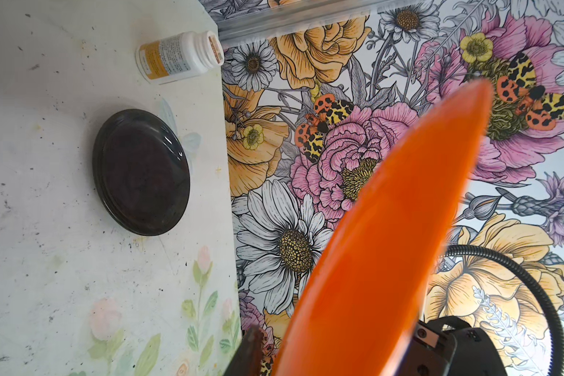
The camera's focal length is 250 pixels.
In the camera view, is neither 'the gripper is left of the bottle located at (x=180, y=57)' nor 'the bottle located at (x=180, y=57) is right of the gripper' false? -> no
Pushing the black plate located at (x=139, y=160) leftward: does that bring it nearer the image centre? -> no
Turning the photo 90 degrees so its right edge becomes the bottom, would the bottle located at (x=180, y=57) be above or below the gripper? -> above
